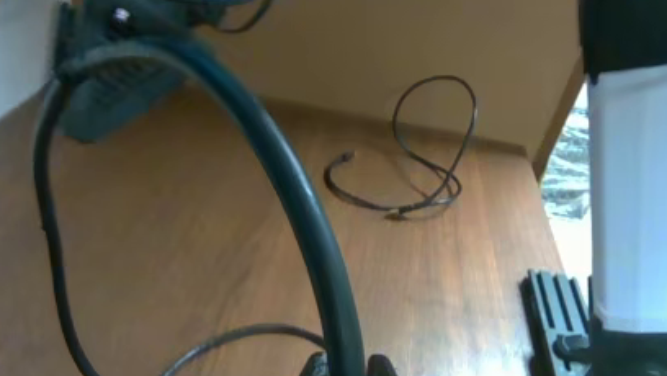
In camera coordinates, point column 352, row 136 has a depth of 0.87 meters.
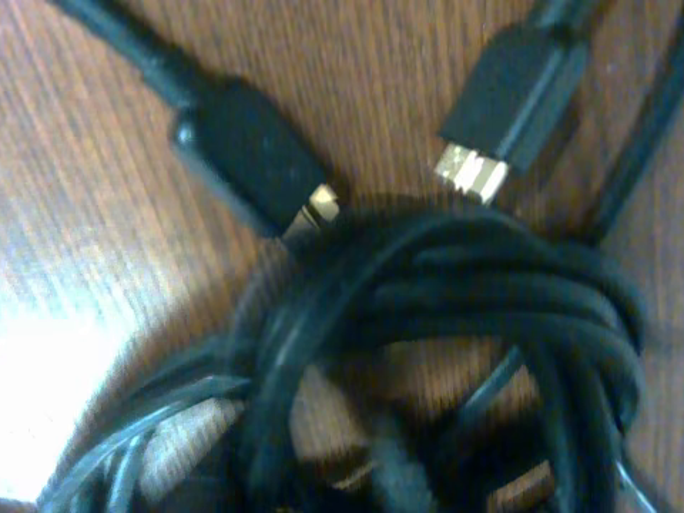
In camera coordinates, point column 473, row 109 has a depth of 0.08 meters.
